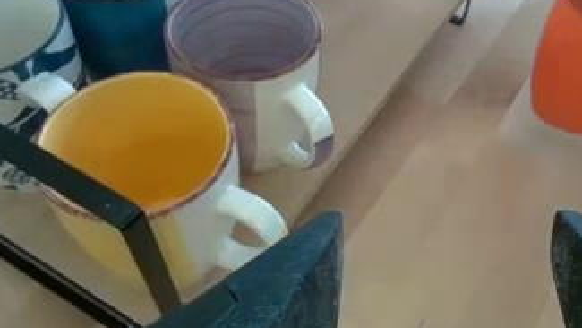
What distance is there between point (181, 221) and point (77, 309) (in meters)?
0.158

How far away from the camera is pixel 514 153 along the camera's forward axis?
1.515 ft

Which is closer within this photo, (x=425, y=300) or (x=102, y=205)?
(x=102, y=205)

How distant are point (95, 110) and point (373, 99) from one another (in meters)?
0.211

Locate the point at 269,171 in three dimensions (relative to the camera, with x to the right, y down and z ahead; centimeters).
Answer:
(-1.3, 0.4, 39.9)

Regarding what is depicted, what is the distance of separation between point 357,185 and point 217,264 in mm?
145

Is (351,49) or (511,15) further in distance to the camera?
(511,15)

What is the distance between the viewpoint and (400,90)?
0.504 m

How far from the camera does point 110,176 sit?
1.056 feet

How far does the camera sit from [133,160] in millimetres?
327

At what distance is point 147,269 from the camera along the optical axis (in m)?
0.249

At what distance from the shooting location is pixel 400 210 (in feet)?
1.415

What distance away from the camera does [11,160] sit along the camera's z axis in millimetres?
236

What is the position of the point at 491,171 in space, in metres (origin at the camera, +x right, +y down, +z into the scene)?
(0.163, 0.006, 0.452)

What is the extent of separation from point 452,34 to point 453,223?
21.6 cm

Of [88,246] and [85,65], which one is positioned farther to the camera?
[85,65]

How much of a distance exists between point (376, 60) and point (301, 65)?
0.168m

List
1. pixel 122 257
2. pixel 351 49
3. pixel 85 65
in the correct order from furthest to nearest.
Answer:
1. pixel 351 49
2. pixel 85 65
3. pixel 122 257

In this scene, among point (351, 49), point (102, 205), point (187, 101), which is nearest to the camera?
point (102, 205)

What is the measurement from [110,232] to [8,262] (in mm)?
199

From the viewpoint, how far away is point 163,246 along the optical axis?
28.4 cm

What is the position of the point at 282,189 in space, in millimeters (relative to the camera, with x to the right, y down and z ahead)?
(-4, 16, 393)

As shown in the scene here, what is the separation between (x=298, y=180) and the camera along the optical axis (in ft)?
1.302
